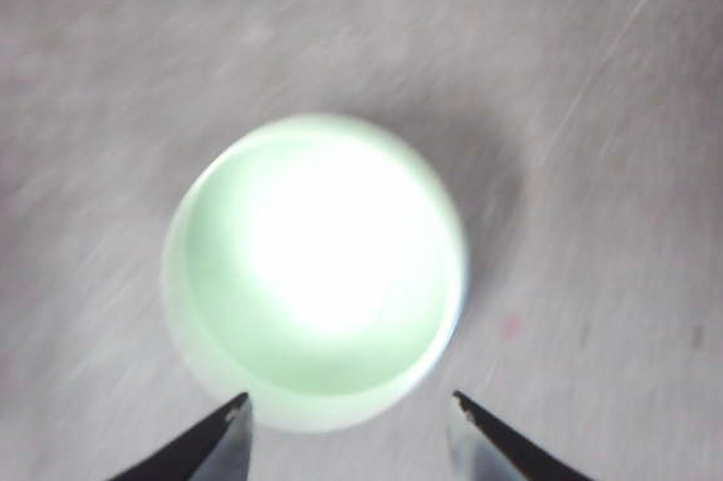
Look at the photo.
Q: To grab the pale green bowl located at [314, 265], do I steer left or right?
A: left
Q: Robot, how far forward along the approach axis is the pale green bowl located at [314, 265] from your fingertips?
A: ~19.0 centimeters
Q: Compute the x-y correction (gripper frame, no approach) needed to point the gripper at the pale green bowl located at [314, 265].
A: left: 2.0 centimeters, down: 2.8 centimeters
